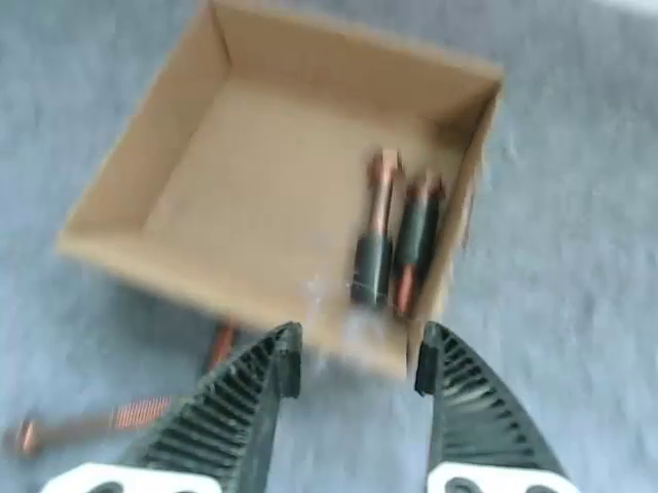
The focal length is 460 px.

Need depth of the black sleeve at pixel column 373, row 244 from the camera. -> 0.222 m
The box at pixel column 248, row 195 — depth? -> 0.250 m
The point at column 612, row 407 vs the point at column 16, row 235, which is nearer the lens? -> the point at column 612, row 407
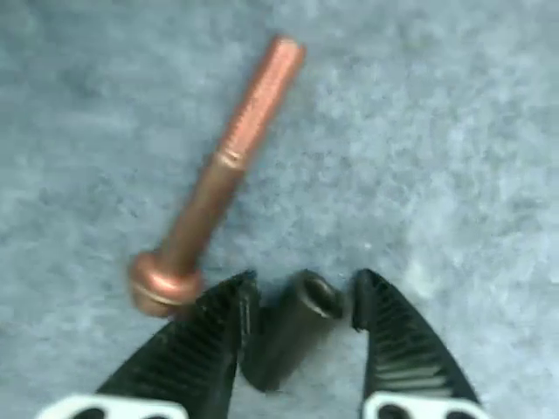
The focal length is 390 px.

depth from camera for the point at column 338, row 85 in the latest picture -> 0.092 m
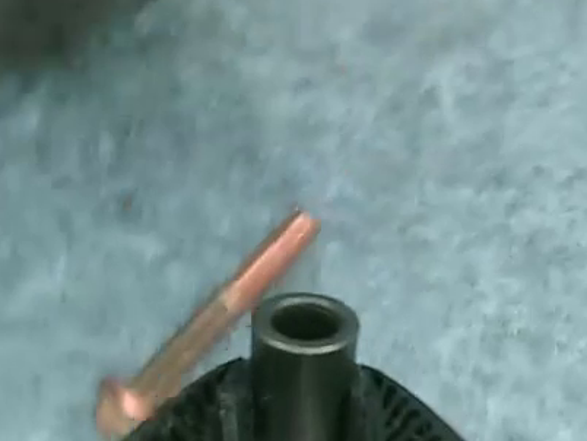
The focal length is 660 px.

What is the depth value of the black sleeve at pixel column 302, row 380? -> 0.106 m
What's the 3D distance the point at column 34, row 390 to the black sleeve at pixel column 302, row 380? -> 0.108 m
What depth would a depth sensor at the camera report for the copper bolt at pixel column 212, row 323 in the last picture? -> 0.167 m
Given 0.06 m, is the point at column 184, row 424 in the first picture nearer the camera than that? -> no
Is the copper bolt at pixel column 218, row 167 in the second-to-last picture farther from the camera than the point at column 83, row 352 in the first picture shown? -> no
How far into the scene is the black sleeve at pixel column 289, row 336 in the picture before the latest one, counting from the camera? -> 0.108 m
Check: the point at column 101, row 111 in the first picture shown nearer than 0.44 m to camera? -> yes
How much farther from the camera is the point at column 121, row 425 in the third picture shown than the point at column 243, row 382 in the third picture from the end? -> 0.066 m
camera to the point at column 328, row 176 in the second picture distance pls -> 0.102 m
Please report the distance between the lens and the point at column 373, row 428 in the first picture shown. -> 0.213 m
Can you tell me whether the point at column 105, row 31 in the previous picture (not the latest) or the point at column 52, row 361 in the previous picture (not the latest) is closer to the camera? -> the point at column 105, row 31 in the previous picture (not the latest)
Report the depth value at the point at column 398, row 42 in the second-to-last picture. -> 0.088 m
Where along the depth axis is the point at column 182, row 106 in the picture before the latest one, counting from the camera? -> 0.092 m
